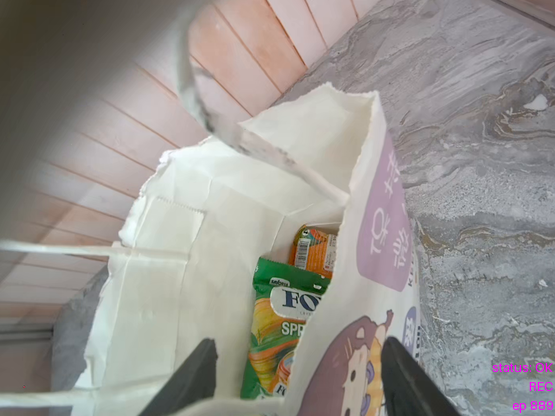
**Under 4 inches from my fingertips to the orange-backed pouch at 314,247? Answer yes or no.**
No.

